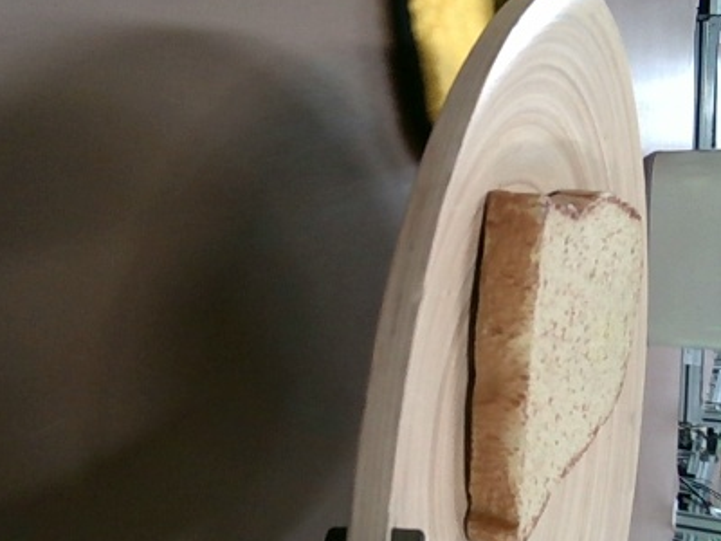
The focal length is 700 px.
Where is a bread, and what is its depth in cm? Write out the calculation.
Pixel: (557, 363)
Edge pixels: (532, 533), (570, 191)
Apparent span = sqrt((570 - 532)^2 + (533 - 191)^2) = 344 px
Physical span: about 11.2 cm
Distance = focal length * physical span / apparent span = 700 * 11.2 / 344 = 22.8 cm
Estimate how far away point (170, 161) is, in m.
0.20
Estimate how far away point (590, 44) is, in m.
0.23
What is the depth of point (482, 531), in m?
0.22
